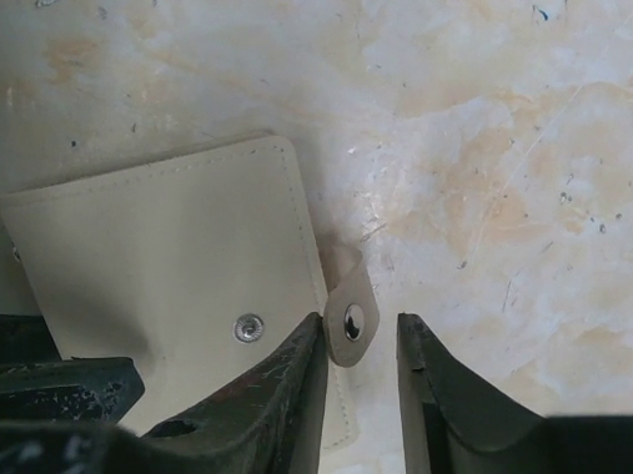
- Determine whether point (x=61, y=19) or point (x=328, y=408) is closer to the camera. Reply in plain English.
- It's point (x=61, y=19).
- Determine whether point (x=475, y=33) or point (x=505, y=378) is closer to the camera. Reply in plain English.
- It's point (x=475, y=33).
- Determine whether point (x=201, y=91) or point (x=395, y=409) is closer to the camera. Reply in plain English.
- It's point (x=201, y=91).
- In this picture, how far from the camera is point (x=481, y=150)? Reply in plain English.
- Roughly 173 mm from the viewpoint.
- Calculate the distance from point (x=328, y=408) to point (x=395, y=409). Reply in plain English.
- roughly 32 mm
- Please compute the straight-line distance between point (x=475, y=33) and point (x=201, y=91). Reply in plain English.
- About 84 mm.
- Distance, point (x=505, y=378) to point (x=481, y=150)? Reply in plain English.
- About 87 mm, straight-line.
